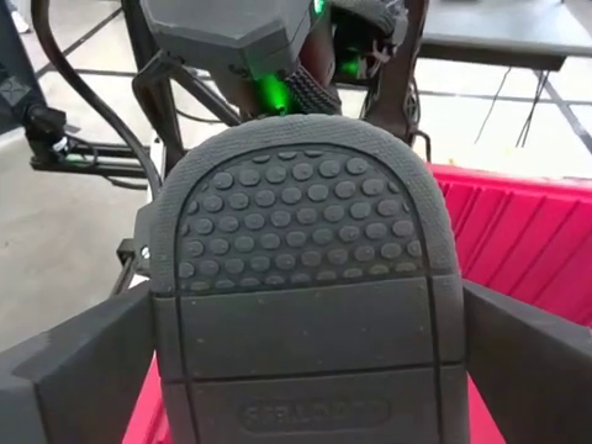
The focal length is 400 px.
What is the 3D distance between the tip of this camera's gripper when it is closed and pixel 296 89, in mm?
104

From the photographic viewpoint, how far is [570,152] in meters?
2.182

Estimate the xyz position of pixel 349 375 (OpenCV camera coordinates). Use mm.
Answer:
(12, 36, 93)

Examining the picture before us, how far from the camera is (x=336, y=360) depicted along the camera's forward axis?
0.093m

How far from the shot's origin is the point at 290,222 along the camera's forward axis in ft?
0.302

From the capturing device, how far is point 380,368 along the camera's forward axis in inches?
3.65

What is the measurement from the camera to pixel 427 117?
2337 millimetres

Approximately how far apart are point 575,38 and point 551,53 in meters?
0.056

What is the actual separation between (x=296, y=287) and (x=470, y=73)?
10.030 ft

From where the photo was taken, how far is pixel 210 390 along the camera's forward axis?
9.4 cm

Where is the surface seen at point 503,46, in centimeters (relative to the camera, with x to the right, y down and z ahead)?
(39.6, -33.6, 77.9)

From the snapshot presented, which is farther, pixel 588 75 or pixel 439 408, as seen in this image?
pixel 588 75

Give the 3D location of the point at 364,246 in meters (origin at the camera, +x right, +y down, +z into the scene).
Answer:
(0.015, 0.005, 0.091)

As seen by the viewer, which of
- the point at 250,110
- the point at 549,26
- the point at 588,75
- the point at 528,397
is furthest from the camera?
the point at 588,75

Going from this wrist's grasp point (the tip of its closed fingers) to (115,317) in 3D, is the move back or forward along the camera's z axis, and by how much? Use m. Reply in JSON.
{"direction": "back", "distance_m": 0.032}

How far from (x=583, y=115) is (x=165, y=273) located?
296.7 centimetres

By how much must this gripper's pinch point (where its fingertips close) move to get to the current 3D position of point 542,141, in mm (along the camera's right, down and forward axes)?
(1339, -461, 2137)

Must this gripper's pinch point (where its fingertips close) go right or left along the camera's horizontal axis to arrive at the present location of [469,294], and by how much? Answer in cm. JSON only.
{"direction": "right", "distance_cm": 3.8}

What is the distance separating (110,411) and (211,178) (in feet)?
0.176

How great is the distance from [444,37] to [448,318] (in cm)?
82.9

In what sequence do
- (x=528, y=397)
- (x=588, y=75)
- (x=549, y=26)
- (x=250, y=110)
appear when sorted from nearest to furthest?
(x=528, y=397)
(x=250, y=110)
(x=549, y=26)
(x=588, y=75)

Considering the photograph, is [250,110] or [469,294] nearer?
[469,294]

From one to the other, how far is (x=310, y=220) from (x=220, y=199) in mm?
21

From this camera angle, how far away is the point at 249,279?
9.2 cm

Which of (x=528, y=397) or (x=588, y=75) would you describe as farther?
(x=588, y=75)

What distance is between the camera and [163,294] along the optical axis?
9.3cm

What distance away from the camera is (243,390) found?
0.308ft
